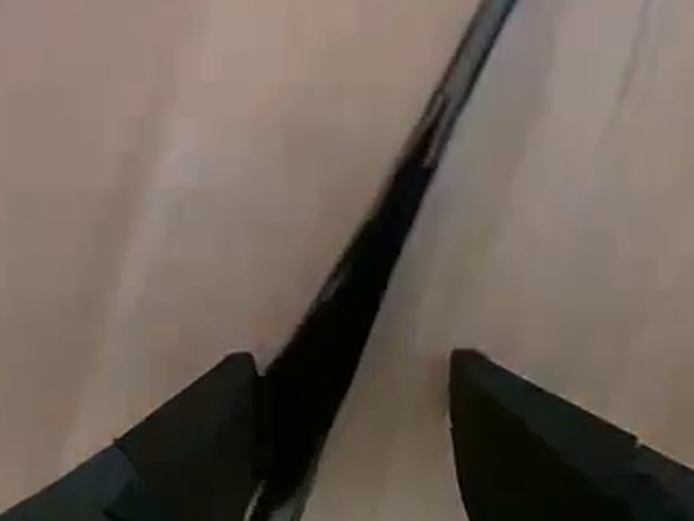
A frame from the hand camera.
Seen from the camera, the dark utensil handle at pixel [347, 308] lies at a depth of 10 centimeters.
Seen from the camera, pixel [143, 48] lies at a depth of 10 centimeters.
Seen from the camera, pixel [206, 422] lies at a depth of 8 centimeters.
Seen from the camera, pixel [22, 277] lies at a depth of 10 centimeters.
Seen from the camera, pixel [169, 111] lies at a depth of 10 centimeters.
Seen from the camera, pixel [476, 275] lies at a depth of 10 centimeters.
